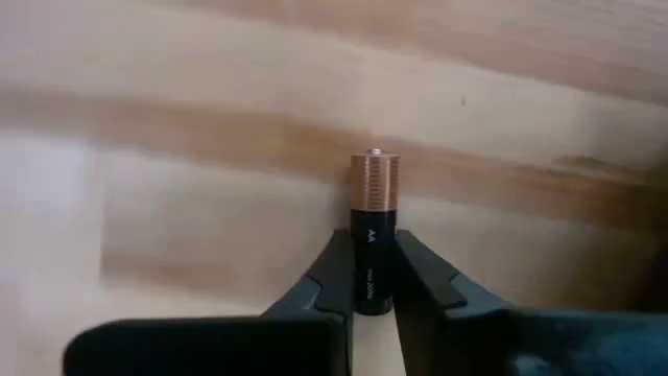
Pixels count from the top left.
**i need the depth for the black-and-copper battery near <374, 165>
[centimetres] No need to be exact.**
10 cm, roughly.

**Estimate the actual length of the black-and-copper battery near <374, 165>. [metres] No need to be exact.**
I'd put the black-and-copper battery near <374, 165> at 0.05 m.

